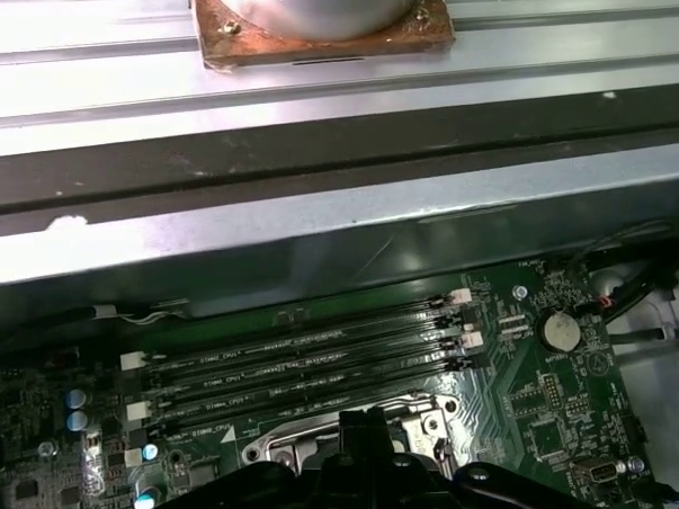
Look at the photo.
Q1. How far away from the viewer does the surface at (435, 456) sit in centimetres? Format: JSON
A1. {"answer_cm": 20.1}

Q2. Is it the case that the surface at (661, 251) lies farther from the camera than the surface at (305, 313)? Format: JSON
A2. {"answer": true}

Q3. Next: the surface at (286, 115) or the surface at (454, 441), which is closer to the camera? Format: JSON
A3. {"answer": "surface at (454, 441)"}

